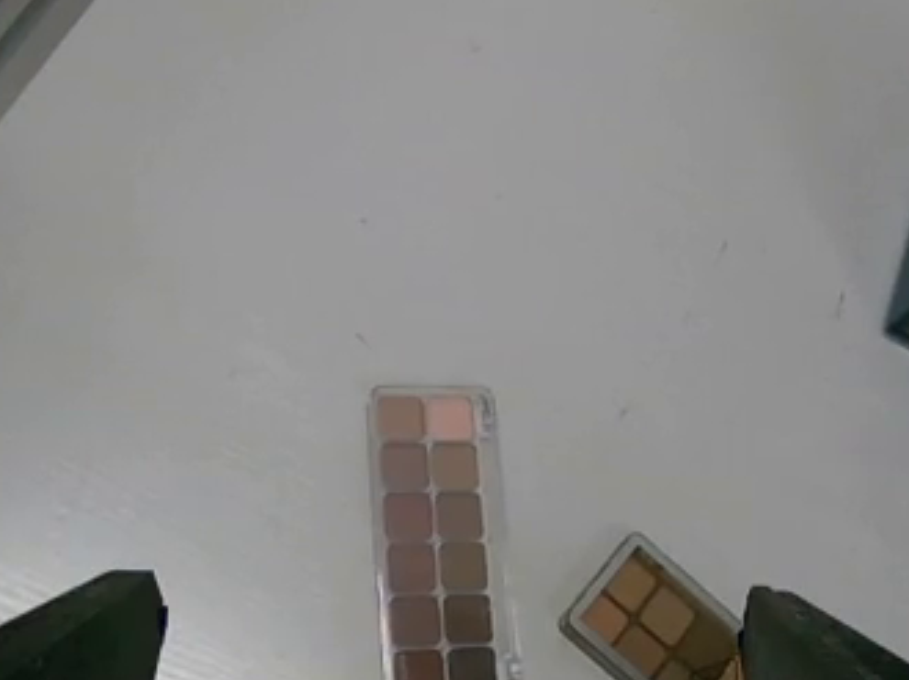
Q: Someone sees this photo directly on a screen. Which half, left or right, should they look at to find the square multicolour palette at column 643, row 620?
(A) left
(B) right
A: B
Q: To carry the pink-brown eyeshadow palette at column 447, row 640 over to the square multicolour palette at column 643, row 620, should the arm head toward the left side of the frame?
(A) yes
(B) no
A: B
